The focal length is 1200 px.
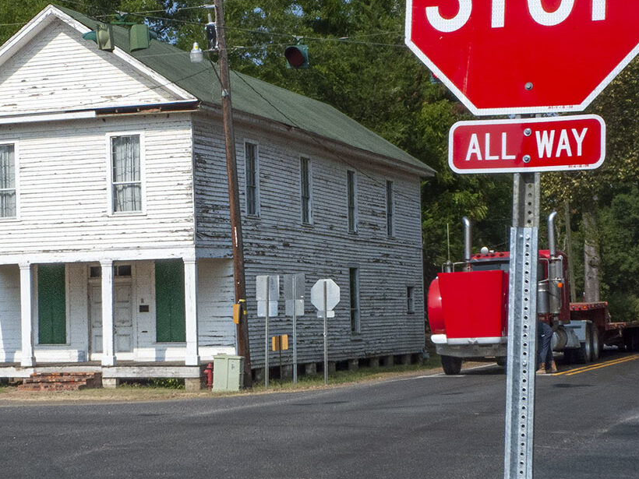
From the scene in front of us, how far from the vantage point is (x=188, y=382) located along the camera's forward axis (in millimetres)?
25724

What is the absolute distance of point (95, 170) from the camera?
2652cm

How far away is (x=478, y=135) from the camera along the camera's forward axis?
11.7 feet

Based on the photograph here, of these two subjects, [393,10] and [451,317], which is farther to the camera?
[393,10]

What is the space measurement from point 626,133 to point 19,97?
15739 millimetres

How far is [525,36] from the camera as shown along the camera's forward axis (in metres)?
3.65

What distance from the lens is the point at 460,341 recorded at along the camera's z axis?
24.1 m

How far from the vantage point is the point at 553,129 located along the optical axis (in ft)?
11.6

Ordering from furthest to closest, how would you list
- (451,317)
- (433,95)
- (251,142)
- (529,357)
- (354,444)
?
(433,95)
(251,142)
(451,317)
(354,444)
(529,357)

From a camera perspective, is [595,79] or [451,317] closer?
[595,79]

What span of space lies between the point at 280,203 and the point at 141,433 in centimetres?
1536

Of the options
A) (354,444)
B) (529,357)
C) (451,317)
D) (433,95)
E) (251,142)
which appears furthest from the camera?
(433,95)

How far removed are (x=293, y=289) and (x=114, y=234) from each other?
4158 mm

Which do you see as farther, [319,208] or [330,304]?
[319,208]

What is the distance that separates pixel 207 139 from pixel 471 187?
20.7 m

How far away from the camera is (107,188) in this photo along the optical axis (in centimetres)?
2638

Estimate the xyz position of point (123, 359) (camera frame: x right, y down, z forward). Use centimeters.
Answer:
(-459, 281, 2791)

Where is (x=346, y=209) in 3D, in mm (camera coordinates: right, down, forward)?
(739, -821, 33380)

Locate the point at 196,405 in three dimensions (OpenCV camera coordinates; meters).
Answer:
(-2.07, 2.80, 20.15)

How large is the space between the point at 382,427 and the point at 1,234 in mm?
15328

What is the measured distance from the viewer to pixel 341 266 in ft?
108

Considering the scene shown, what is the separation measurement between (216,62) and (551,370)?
20894 mm

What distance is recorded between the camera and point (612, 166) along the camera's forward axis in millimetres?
32202
